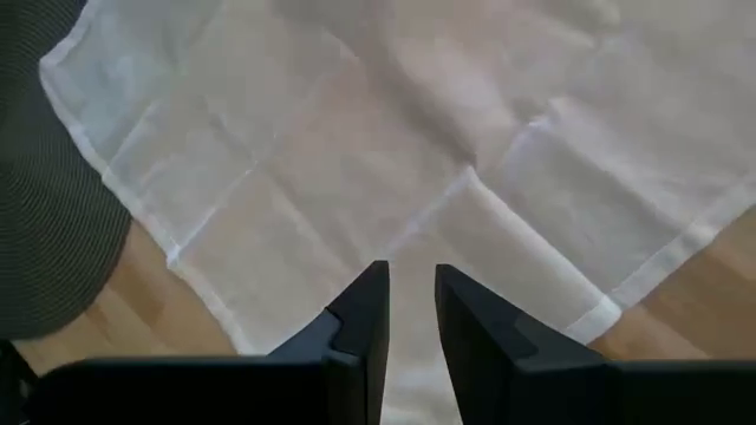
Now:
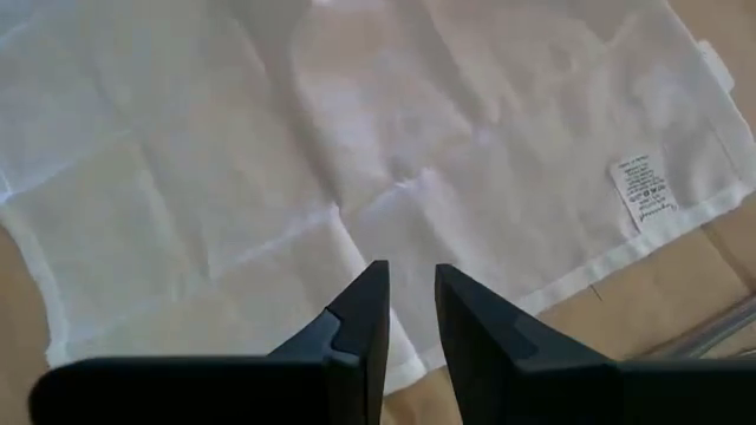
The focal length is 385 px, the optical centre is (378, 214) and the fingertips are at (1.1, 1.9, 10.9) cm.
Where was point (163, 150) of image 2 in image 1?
[290, 168]
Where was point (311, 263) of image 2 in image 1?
[461, 232]
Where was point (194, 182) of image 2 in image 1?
[325, 188]
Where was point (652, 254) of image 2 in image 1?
out of view
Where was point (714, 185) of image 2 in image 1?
out of view
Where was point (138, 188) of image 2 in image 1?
[278, 211]
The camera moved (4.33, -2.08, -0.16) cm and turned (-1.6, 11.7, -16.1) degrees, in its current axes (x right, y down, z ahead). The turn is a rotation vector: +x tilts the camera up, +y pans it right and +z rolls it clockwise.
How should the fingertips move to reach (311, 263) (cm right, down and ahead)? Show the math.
Match in image 1: (461, 232)
Lens distortion: small
Without the rotation = (461, 232) rotated by (1.6, -11.7, 16.1) degrees = (376, 232)
Shift in x = 376 − 311 = 65 px
Pixels from centre = 376 − 378 = -2 px
Depth = (focal length × move right − pixels from centre × move ahead) / shift = (385 × 4.33 − (-2) × (-0.16)) / 65 = (1667.05 − 0.32) / 65 = 1666.73 / 65 = 25.6 cm
Right of the camera = (x − centre x) × depth / focal length = (311 − 378) × 25.6 / 385 = -4.5 cm
Down from the camera = (y − centre y) × depth / focal length = (263 − 214) × 25.6 / 385 = 3.3 cm
From the fingertips = (right, down, depth) − fingertips = (-4.5, 3.3, 25.6) − (1.1, 1.9, 10.9) = (-5.6, 1.4, 14.7) cm
Between the fingers? no
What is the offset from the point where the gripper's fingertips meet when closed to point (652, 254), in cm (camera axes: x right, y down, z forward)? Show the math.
Match in image 1: out of view, so can't triangulate
Depth ≈ 23.3 cm
Right of the camera ≈ 16.8 cm
Down from the camera ≈ 2.4 cm
From the fingertips = (right, down, depth) − fingertips = (16.8, 2.4, 23.3) − (1.1, 1.9, 10.9) = (15.7, 0.5, 12.4) cm
Between the fingers? no
